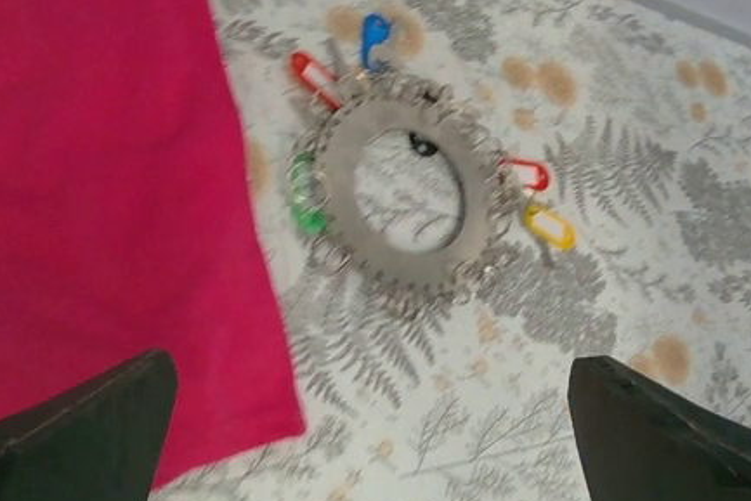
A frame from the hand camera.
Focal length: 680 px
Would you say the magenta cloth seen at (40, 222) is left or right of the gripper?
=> Left
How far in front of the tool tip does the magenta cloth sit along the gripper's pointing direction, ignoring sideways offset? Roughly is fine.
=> Around 147 mm
